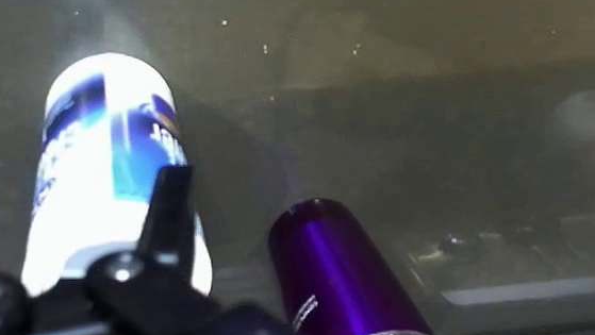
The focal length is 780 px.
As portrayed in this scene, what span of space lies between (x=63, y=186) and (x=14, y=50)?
0.492 ft

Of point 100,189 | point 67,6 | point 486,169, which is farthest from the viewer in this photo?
point 486,169

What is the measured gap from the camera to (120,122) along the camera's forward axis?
377 mm

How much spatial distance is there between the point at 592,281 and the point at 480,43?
243mm

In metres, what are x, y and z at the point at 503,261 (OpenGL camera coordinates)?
(0.158, -0.071, -0.612)

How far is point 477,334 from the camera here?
2.096 feet

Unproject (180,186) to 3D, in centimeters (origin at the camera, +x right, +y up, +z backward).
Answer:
(-2.2, -0.3, -14.4)

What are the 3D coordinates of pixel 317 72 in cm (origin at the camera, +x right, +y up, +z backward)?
(1.3, 6.1, -50.0)

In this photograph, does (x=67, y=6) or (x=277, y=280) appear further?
(x=277, y=280)

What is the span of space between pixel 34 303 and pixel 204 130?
39.4 cm

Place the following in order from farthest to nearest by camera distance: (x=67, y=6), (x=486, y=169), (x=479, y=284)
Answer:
(x=479, y=284)
(x=486, y=169)
(x=67, y=6)

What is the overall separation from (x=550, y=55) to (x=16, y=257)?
1.256 ft

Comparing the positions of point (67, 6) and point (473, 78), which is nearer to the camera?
point (67, 6)

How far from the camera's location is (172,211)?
0.437 ft

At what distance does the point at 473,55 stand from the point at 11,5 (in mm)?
293

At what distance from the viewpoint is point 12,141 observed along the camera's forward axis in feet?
1.557

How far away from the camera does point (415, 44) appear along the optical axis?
1.660ft

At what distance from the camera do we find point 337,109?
0.517 m

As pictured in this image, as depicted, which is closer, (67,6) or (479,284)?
(67,6)

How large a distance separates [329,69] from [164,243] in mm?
386

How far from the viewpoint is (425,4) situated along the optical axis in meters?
0.494

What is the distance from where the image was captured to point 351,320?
436mm

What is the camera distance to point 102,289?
11.0 centimetres
